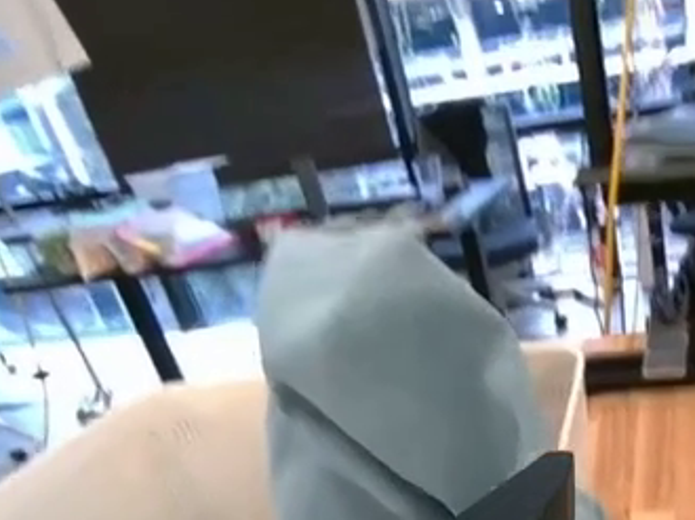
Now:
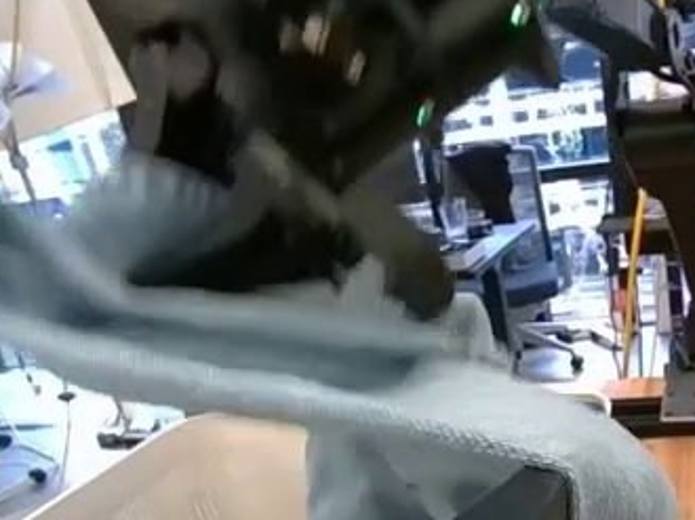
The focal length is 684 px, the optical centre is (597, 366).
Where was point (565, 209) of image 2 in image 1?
[544, 165]
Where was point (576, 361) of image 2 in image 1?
[559, 319]
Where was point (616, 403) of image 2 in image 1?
[595, 358]
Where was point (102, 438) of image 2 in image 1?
[82, 415]
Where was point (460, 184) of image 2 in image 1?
[433, 140]
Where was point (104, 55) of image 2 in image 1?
[47, 10]
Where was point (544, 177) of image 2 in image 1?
[521, 134]
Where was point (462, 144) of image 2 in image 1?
[436, 103]
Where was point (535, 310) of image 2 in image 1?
[517, 268]
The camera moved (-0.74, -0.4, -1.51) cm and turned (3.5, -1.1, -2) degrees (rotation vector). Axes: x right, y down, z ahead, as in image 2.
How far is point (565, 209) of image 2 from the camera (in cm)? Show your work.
Same point in image 1: (544, 165)
Lens distortion: small
With the camera's turn undone = (544, 165) rotated by (-3.5, 1.1, 2) degrees = (564, 208)
Shift in x = 564 - 565 = -1 px, too small to triangulate
Estimated depth ≈ 342.2 cm
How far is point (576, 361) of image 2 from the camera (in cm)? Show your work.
Same point in image 1: (559, 319)
Lens distortion: small
With the camera's turn undone = (559, 319) rotated by (-3.5, 1.1, 2) degrees = (573, 360)
Shift in x = 573 - 576 = -3 px, too small to triangulate
Estimated depth ≈ 293.3 cm
